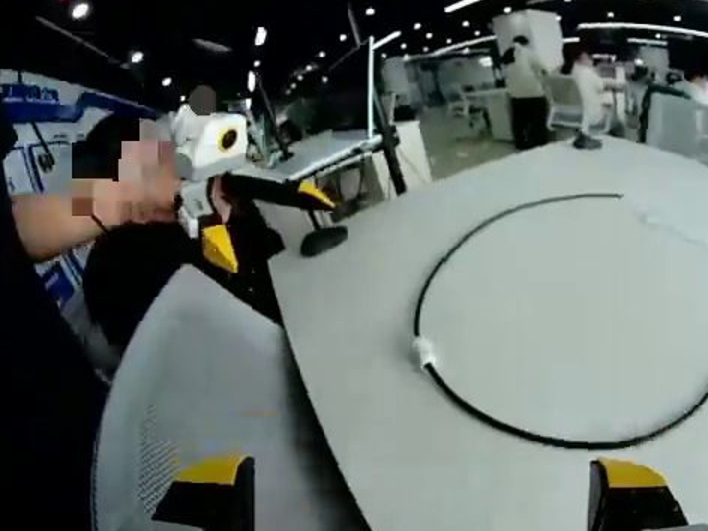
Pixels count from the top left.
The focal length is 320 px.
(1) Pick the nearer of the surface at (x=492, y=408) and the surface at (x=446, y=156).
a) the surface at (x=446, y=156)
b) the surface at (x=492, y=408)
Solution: b)
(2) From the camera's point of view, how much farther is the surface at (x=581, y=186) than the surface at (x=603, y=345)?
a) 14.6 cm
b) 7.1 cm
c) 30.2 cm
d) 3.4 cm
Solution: c)
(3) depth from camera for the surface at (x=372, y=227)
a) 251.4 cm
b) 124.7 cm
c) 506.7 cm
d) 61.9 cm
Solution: d)
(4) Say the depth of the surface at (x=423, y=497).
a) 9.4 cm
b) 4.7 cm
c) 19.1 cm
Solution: c)
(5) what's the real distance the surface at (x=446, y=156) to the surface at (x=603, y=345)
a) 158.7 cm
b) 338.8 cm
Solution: b)
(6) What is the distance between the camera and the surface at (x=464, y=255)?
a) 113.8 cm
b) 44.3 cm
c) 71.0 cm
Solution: b)
